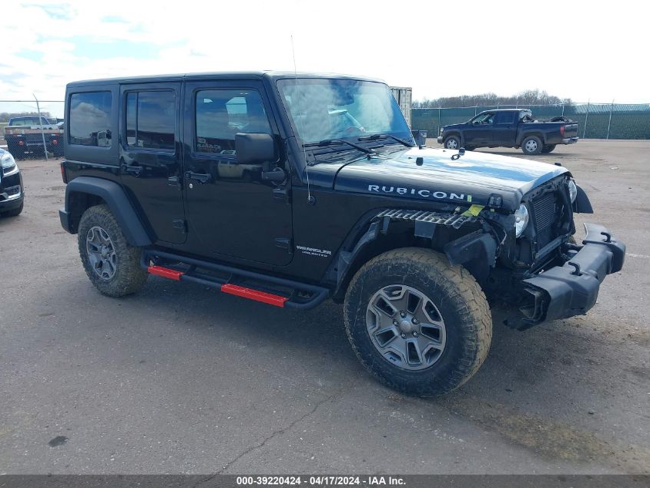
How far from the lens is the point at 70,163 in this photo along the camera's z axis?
17.9 feet

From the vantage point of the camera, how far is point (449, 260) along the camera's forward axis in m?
3.20

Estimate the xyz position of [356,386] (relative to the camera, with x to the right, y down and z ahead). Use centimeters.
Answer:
(22, 98, 361)

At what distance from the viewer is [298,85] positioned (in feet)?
13.1

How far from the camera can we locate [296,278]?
4.12 m

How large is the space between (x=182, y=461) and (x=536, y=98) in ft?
143

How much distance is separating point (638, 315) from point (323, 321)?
2755mm

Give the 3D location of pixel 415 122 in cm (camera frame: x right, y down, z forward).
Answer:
(592, -791, 3425)

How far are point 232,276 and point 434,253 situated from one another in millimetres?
1854

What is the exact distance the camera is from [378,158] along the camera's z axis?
4039 mm

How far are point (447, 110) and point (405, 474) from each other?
33.0 meters

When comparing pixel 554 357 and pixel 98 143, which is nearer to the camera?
pixel 554 357

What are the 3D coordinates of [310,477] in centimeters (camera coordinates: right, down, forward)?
(-7, 122, 274)

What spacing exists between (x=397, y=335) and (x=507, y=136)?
17.3 meters

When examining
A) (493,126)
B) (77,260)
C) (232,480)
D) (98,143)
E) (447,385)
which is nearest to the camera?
(232,480)

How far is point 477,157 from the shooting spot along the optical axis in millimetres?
4251

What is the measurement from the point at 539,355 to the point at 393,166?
180 centimetres

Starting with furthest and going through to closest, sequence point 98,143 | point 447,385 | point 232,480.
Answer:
point 98,143
point 447,385
point 232,480

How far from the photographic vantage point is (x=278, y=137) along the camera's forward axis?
378 centimetres

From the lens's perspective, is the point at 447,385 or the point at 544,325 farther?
the point at 544,325

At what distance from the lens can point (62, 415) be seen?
11.0 feet

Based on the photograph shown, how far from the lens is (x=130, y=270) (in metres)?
5.14

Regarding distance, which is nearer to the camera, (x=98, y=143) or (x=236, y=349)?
(x=236, y=349)
